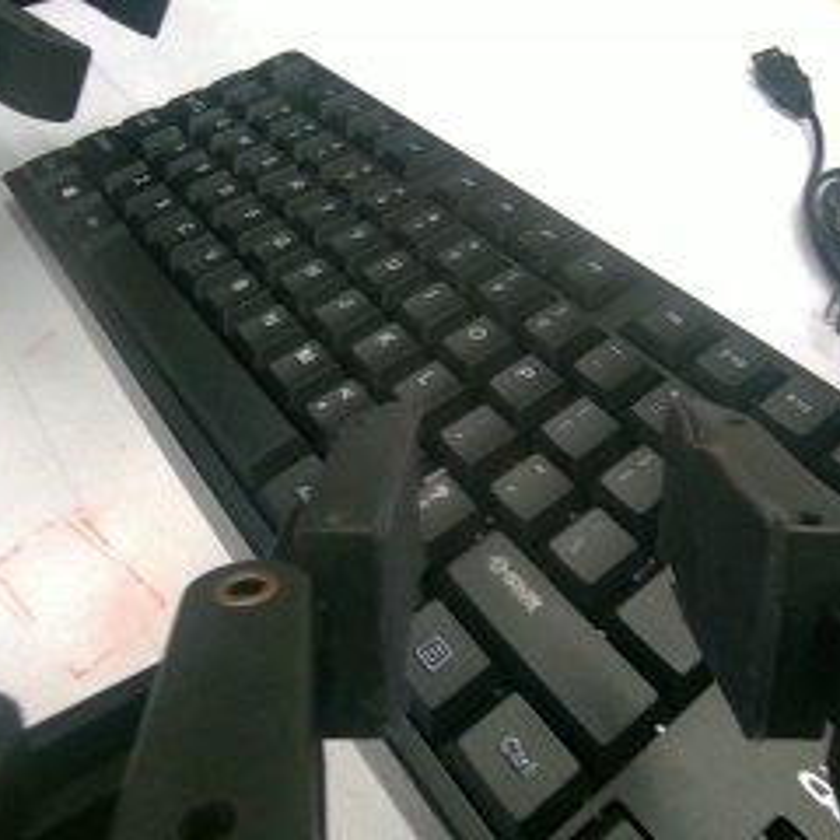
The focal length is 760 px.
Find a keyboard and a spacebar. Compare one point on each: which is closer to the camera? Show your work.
Keyboard: pixel (320, 271), depth ≈ 21.6 cm
Spacebar: pixel (257, 442), depth ≈ 17.8 cm
Compare the depths: 17.8 < 21.6
Closer: spacebar
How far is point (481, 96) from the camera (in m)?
0.316
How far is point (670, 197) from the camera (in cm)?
26.5
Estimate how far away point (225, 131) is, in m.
0.270
